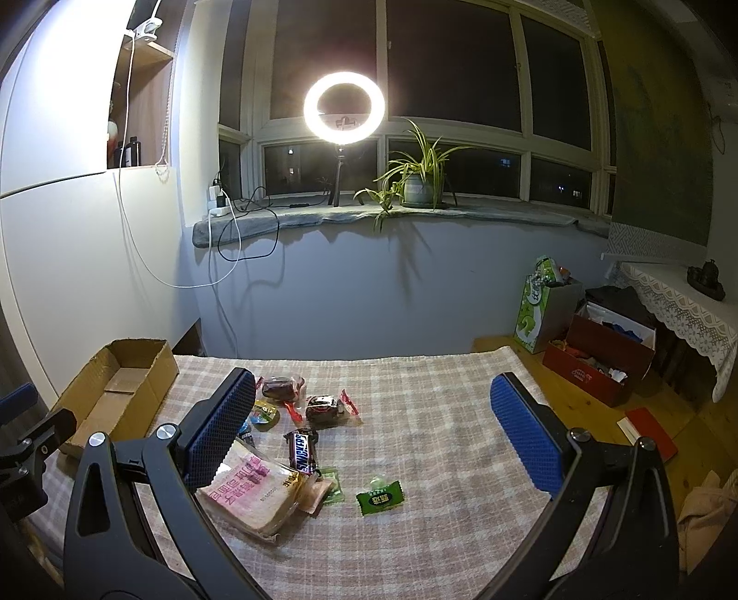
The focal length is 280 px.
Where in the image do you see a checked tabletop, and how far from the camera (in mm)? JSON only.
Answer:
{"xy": [438, 531], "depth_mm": 193}

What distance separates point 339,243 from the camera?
2.650 ft

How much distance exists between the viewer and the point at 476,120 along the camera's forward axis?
1346mm

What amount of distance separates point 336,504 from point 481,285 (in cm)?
79.8

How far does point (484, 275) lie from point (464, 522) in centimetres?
77.5

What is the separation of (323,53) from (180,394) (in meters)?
1.685

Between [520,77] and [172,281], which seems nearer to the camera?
[172,281]

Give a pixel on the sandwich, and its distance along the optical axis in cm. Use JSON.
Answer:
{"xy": [258, 489], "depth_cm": 20.8}

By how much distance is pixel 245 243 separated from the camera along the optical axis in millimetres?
788

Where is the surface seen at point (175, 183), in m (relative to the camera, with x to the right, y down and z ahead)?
(-0.603, -0.332, 0.676)

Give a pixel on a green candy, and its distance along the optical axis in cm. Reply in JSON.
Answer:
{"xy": [379, 497], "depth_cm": 22.6}

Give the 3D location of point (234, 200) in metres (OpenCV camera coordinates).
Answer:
(-0.688, -0.458, 1.260)

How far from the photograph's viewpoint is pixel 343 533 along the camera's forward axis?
197 mm

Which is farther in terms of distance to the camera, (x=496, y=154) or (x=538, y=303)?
(x=496, y=154)

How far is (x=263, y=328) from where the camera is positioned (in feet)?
2.943

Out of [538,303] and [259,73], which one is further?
[259,73]

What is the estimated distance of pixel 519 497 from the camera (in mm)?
212

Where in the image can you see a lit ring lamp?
(344, 105)

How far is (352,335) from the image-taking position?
91.9 cm

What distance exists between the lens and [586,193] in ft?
4.979

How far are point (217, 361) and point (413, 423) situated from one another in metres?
0.354

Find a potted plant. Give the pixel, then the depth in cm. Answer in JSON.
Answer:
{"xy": [418, 180], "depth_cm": 75.4}
